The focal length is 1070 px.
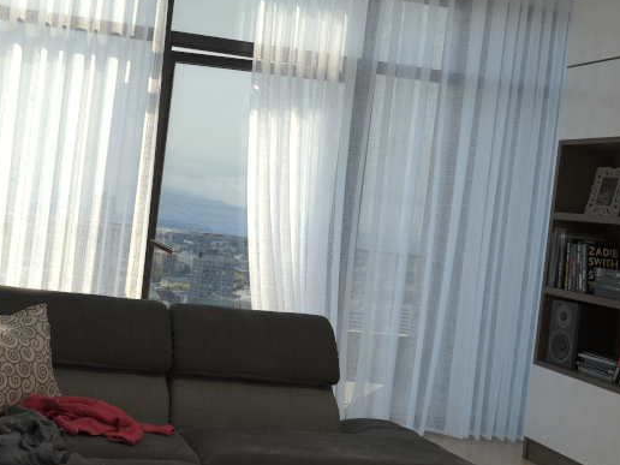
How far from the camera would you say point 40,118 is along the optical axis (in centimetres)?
531

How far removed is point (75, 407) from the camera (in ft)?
11.1

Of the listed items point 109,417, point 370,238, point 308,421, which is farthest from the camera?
point 370,238

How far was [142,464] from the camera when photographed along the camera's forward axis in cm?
297

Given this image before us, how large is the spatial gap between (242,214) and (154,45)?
113 centimetres

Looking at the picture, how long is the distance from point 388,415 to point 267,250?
120 centimetres

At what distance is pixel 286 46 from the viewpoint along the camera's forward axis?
5.61 m

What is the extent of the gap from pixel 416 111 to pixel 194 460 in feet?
10.3

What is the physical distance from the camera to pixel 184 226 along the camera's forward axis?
5.99m

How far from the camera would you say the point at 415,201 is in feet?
19.7

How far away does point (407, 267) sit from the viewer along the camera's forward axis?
236 inches

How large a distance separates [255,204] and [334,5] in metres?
1.16

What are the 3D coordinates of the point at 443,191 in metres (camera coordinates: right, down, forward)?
(0.75, -0.23, 6.05)

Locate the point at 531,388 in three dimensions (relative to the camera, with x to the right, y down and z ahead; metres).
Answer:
(1.16, 0.82, 5.75)

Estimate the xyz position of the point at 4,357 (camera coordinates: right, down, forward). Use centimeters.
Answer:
(-100, 41, 344)

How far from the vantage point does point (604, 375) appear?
5257 mm

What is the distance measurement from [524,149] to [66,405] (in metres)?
3.49

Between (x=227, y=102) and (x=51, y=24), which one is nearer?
(x=51, y=24)

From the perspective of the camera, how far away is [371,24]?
18.8 feet

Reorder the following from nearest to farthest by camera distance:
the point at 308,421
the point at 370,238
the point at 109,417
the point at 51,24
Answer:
1. the point at 109,417
2. the point at 308,421
3. the point at 51,24
4. the point at 370,238

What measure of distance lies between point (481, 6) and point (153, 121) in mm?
1939

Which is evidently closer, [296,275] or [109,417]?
[109,417]
